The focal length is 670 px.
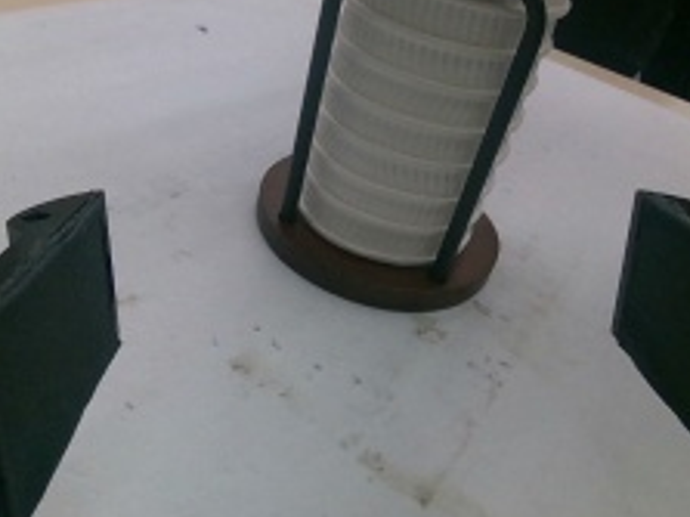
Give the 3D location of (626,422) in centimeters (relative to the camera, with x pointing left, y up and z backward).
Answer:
(-10.0, -5.8, -24.7)

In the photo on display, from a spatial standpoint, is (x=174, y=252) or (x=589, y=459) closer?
(x=589, y=459)

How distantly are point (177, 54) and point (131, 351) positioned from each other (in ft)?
0.834

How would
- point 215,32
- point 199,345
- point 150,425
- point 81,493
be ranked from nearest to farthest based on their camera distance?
1. point 81,493
2. point 150,425
3. point 199,345
4. point 215,32

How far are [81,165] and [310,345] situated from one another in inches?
5.38

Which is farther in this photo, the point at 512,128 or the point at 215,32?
the point at 215,32

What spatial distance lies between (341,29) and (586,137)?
28.6 centimetres

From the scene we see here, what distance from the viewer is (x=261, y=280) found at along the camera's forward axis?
0.847 feet

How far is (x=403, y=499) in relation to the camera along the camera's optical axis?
198mm

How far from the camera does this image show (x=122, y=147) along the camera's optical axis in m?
0.310

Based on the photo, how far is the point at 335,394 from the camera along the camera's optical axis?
0.729 ft

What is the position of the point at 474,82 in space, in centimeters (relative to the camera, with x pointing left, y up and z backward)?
(-4.2, 5.8, -22.1)

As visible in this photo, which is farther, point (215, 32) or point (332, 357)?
point (215, 32)

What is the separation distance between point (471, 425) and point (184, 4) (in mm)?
388

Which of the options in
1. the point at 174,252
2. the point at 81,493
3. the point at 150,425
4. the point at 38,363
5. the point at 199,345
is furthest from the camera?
the point at 174,252

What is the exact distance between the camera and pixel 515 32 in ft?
0.696

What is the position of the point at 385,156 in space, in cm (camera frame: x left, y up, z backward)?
(-1.4, 3.6, -23.8)

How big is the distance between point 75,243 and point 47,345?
0.048 feet

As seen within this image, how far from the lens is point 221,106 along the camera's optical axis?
0.368 m

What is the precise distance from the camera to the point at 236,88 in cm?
39.2

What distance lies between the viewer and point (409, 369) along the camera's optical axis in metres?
0.241

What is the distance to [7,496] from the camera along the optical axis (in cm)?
7.1

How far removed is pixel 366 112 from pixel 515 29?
56mm
